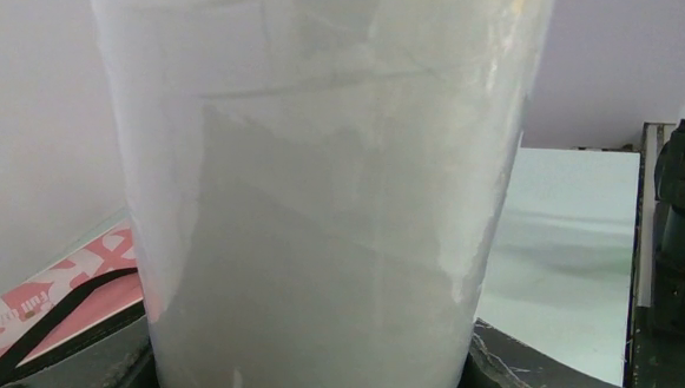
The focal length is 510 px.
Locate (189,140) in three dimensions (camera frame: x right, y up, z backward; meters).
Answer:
(-0.019, 0.006, -0.061)

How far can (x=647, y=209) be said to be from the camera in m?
0.57

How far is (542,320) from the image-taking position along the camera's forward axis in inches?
18.09

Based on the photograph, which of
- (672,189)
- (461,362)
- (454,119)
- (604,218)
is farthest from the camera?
(604,218)

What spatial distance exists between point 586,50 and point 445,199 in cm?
75.0

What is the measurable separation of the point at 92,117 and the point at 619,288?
74.0 cm

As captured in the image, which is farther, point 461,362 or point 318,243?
point 461,362

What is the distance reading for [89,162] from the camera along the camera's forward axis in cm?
77.2

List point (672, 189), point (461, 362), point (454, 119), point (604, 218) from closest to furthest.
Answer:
point (454, 119) < point (461, 362) < point (672, 189) < point (604, 218)

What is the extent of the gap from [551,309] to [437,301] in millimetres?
443

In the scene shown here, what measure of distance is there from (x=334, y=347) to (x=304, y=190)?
2.5cm

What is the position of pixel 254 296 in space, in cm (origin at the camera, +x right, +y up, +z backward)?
(-1.2, -1.4, -6.8)

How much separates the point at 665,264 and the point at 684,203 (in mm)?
85

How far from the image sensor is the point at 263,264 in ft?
0.21

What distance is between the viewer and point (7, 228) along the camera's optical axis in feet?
2.19

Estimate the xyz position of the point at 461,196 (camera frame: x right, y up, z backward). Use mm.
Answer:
(16, 0, -68)

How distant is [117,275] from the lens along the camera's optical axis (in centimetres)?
60.9

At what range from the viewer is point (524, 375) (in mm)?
80

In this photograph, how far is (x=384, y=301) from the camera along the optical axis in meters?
0.07

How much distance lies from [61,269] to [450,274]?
0.68 metres

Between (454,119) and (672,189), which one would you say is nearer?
(454,119)

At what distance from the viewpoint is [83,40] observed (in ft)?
2.47
